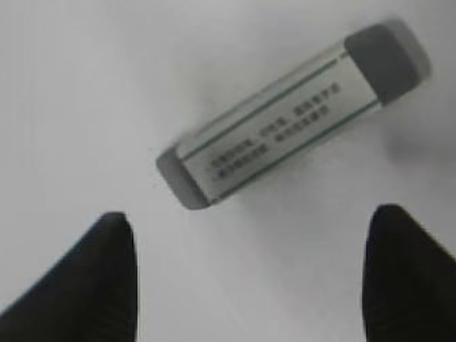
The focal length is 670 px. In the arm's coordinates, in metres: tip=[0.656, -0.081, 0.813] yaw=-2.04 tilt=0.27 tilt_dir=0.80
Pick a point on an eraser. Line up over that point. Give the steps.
Eraser: at (294, 115)
Going straight down, the gripper lands at: (293, 171)
Gap right in the image ≈ 0.002 m
Gap up in the image ≈ 0.017 m
Image right, in the arm's axes = (cos(yaw), sin(yaw)) = (cos(-2.04), sin(-2.04)) = (-0.452, -0.892)
Image up, in the arm's axes = (-sin(yaw), cos(yaw)) = (0.892, -0.452)
Move = gap right × image right + gap up × image up = 0.002 × (-0.452, -0.892) + 0.017 × (0.892, -0.452) = (0.014, -0.009) m
New position = tip + move = (0.656, -0.081) + (0.014, -0.009) = (0.670, -0.090) m
Length of the move = √(0.014² + (-0.009)²) = 0.017 m
Lined up before the move (within 0.02 m)? 0.017 < 0.02, so yes
